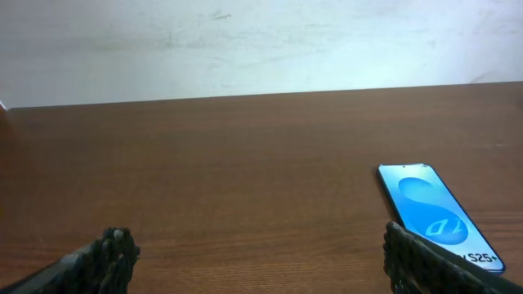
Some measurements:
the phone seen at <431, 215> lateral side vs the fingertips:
right
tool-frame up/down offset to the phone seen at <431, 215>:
down 12.8 centimetres
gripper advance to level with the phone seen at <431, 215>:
16.5 centimetres
